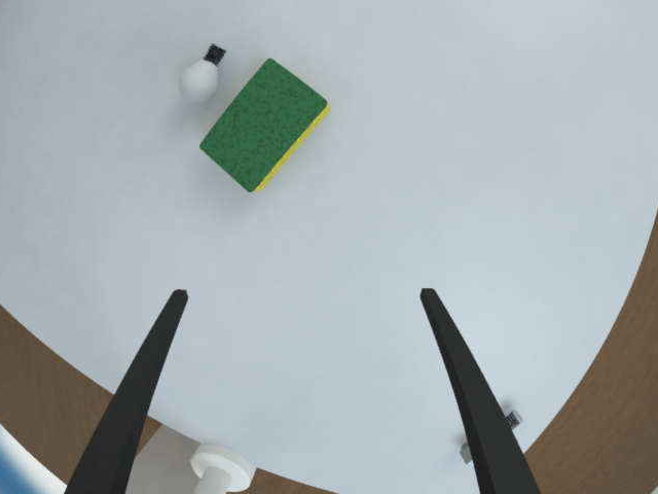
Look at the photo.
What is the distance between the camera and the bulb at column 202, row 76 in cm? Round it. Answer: 22
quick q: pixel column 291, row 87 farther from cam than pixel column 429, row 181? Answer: no
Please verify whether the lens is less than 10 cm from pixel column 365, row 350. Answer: no
